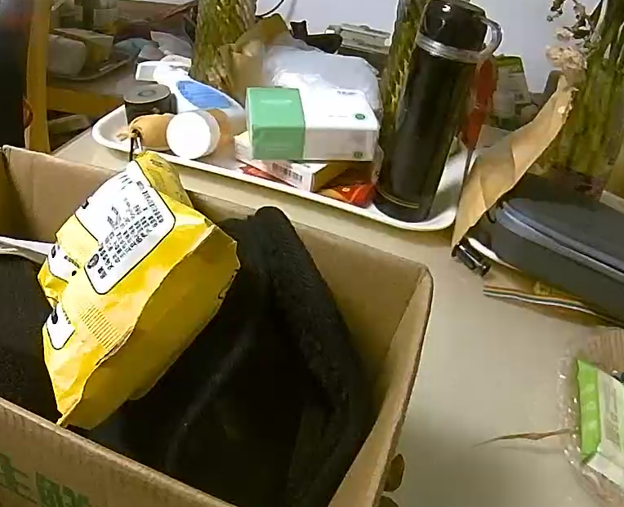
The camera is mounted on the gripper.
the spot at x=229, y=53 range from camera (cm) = 73.0
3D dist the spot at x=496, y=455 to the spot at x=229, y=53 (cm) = 55.4
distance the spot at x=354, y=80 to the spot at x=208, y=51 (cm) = 19.7
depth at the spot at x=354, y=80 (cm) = 75.7
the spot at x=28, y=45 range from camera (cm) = 87.0
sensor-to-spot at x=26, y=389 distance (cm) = 22.3
